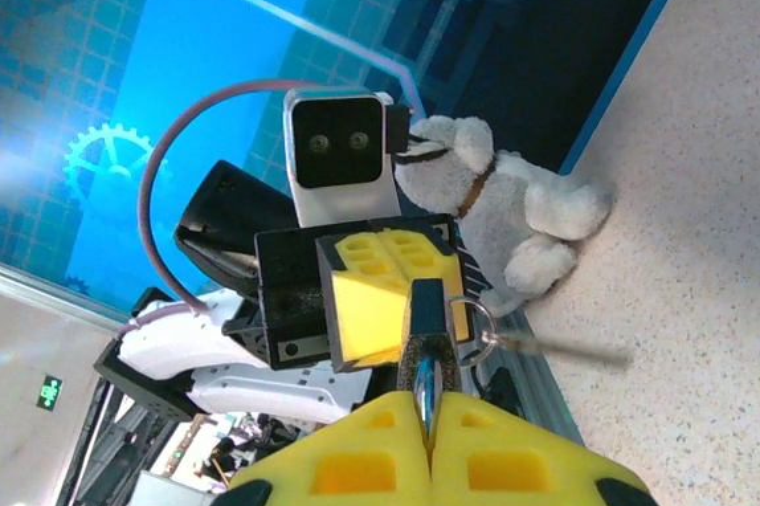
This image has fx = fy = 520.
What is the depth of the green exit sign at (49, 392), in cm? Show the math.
Actual size ≈ 26.8 cm
Opposite edges: (44, 409), (54, 377)
Apparent size = √((54 − 44)² + (409 − 377)²) = 34 px
Depth = focal length × actual size / apparent size = 520 × 26.8 / 34 = 409.9 cm
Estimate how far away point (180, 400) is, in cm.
51.1
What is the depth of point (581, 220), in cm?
52.6
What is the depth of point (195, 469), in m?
4.655
